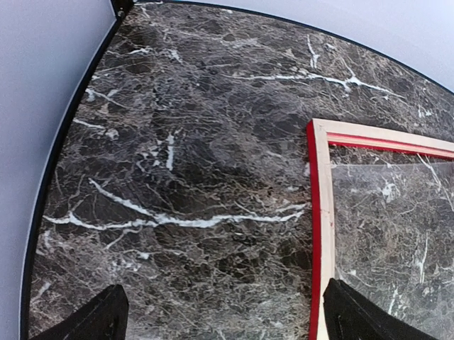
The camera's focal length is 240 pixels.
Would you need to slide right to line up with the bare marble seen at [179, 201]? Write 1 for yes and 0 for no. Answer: 0
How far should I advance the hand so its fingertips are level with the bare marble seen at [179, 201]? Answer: 14 cm.
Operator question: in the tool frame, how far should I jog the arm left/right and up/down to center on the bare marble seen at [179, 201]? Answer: 4 cm left / 4 cm down.
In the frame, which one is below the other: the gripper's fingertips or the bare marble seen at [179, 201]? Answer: The gripper's fingertips.
